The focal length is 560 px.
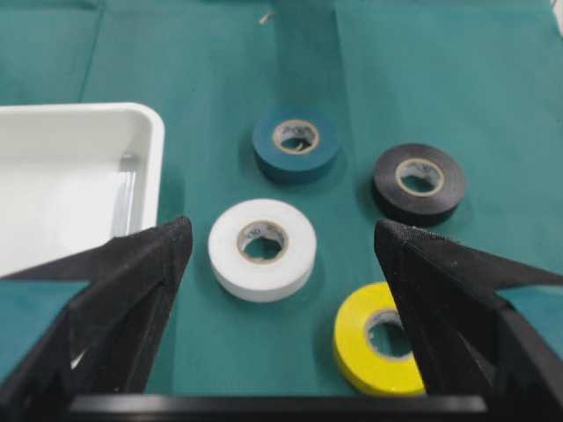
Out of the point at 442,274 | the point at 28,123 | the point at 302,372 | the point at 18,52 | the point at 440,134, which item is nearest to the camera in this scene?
the point at 442,274

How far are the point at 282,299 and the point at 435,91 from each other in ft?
0.835

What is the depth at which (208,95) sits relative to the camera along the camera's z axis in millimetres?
509

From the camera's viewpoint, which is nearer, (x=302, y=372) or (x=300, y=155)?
(x=302, y=372)

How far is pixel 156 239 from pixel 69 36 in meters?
0.488

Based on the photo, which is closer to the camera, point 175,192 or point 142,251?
point 142,251

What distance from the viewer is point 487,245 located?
0.418 m

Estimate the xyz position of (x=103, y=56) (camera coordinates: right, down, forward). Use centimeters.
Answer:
(-16.4, -14.5, 53.9)

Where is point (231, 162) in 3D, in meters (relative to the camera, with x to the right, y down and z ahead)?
(-0.034, -0.037, 0.463)

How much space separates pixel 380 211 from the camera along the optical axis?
1.428 ft

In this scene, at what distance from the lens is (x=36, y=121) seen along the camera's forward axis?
0.439 meters

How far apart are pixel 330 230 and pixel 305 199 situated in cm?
3.4

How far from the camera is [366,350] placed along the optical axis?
1.149 ft

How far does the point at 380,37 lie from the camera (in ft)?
1.837

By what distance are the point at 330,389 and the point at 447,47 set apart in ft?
1.189

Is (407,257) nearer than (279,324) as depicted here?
Yes

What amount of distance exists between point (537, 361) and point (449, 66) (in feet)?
1.623

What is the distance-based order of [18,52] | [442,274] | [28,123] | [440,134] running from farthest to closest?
[18,52]
[440,134]
[28,123]
[442,274]

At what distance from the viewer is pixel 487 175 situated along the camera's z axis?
0.458 m

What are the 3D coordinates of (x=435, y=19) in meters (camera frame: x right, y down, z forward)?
(0.167, -0.193, 0.577)

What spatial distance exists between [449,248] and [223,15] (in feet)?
1.658

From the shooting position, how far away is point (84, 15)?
576mm

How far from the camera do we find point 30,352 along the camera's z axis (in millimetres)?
88
